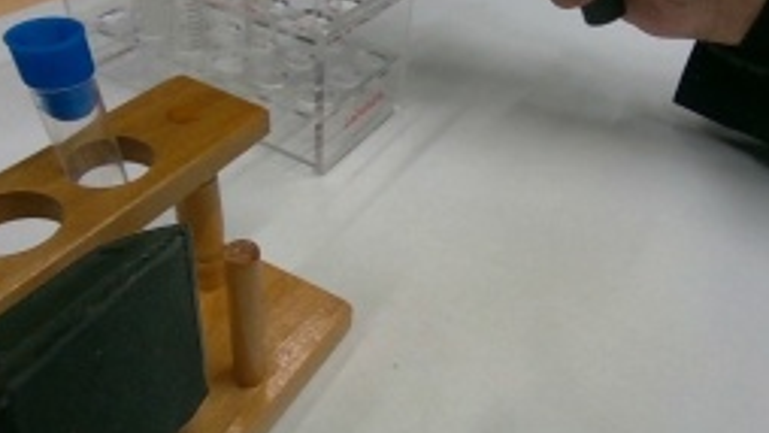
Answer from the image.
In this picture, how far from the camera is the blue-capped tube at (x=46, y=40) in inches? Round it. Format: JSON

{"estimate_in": 6}

